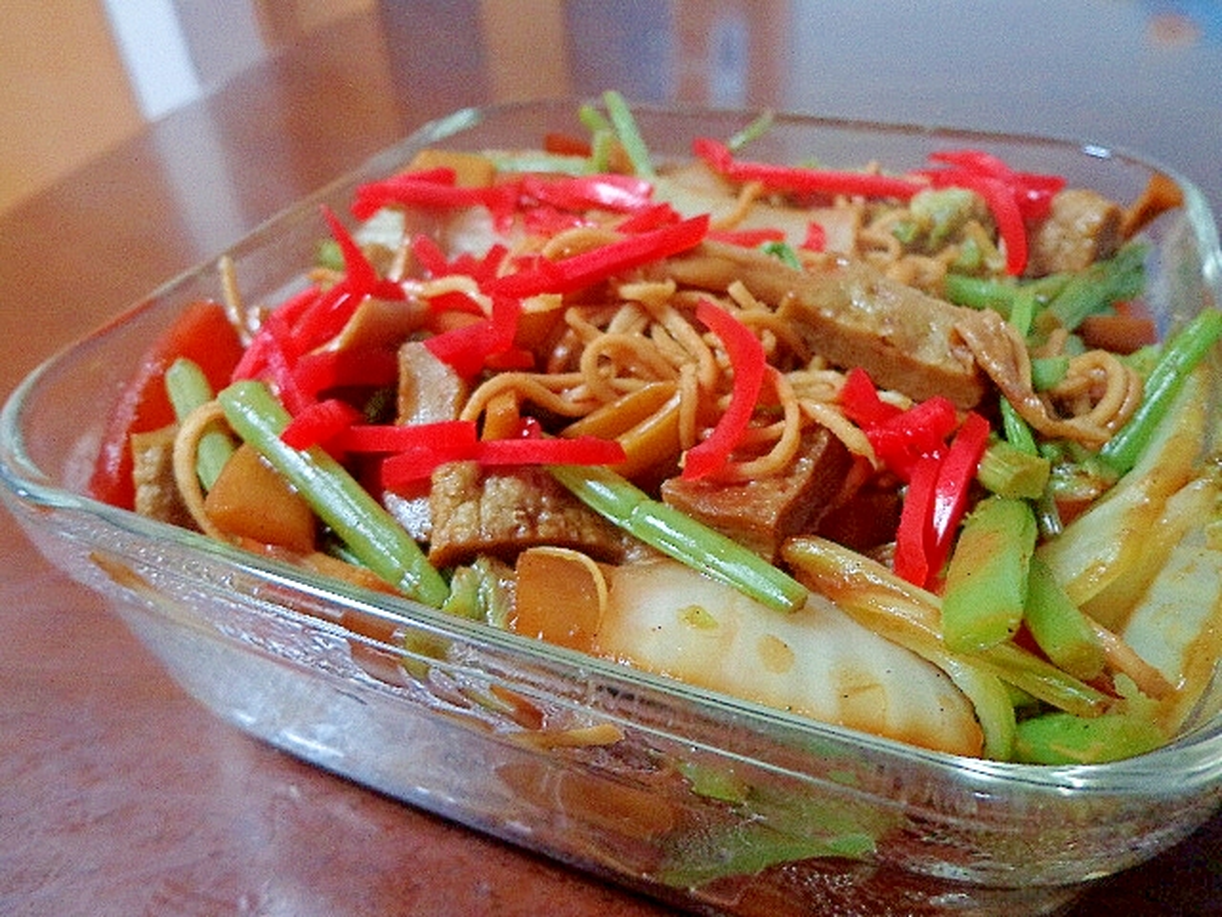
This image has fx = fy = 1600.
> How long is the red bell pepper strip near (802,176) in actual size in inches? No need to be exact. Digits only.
2
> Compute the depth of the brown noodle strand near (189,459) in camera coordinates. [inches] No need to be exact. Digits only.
10
